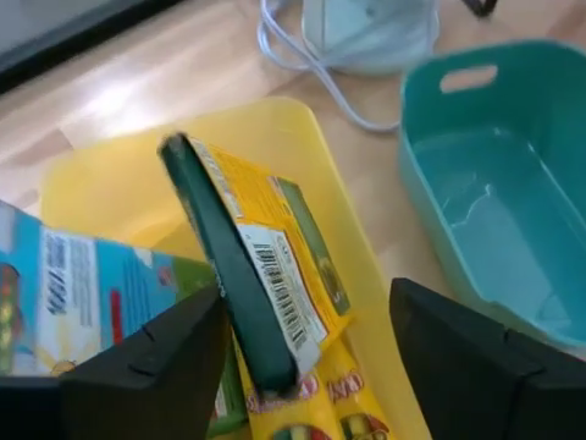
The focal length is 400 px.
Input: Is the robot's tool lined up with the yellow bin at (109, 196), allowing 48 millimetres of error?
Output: no
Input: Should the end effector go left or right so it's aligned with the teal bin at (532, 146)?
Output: right
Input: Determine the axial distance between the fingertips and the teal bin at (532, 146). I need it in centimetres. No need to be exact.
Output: 15 centimetres
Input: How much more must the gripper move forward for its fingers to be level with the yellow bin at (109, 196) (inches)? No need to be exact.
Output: 6 inches
